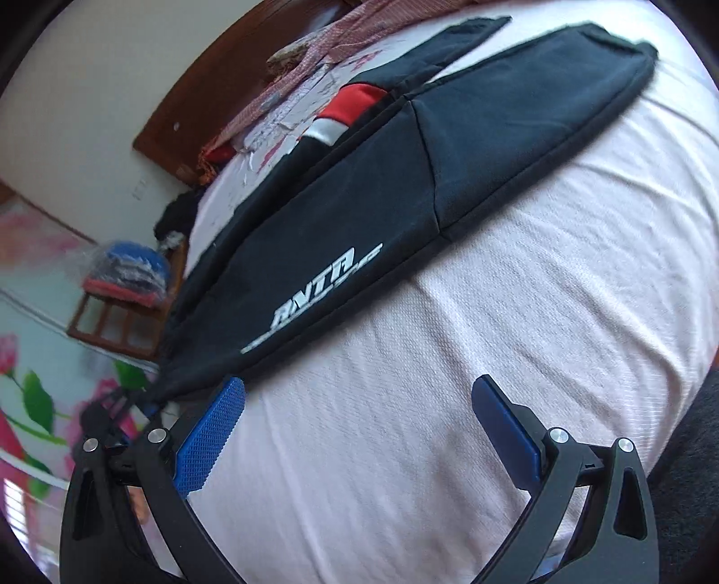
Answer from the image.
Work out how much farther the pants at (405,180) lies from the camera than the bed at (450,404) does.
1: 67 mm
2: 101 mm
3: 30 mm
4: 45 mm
1
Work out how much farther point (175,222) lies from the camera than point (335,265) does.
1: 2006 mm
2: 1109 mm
2
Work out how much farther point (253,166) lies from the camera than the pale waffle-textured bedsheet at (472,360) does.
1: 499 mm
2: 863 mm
1
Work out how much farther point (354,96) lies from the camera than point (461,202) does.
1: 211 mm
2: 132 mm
2
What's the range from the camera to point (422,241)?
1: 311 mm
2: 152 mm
2
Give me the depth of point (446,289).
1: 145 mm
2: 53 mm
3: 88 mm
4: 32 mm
1
